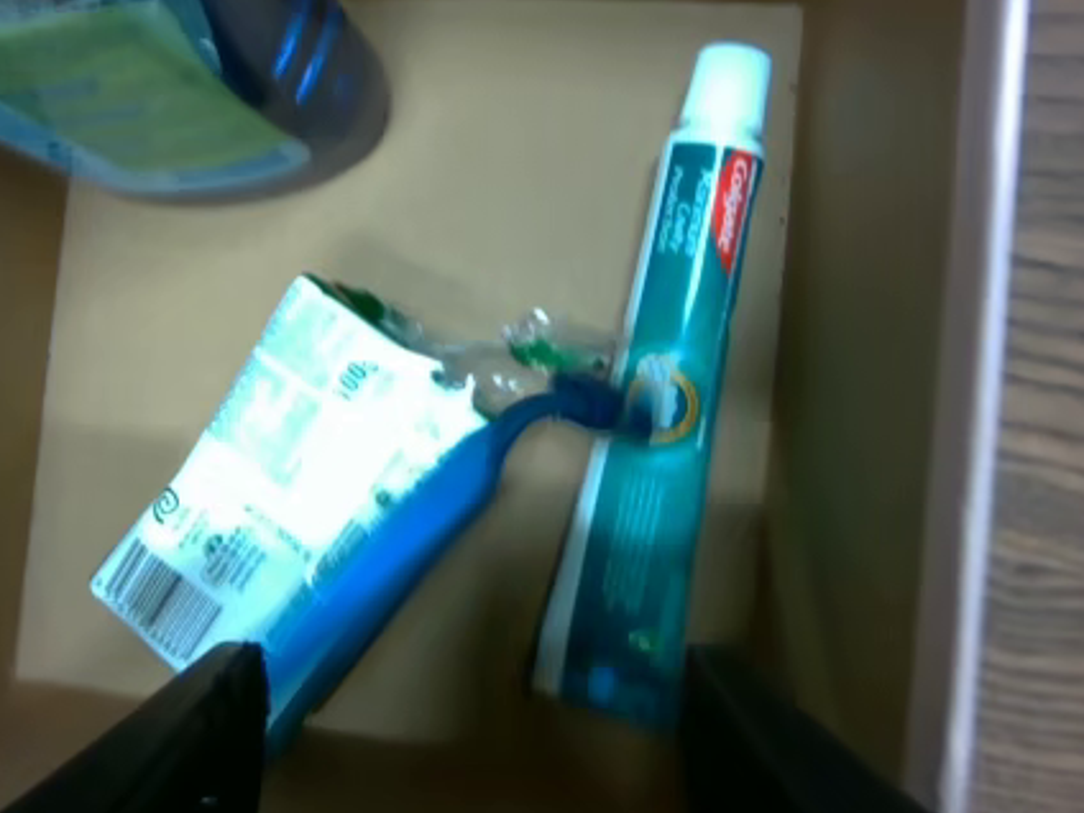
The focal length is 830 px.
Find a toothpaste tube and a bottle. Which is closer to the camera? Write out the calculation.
Toothpaste tube: pixel (614, 609), depth: about 17.1 cm
Bottle: pixel (149, 54), depth: about 13.2 cm
Compare the depths: 13.2 < 17.1
Closer to the camera: bottle
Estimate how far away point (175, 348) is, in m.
0.209
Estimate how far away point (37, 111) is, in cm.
14.5
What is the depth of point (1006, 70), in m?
0.089
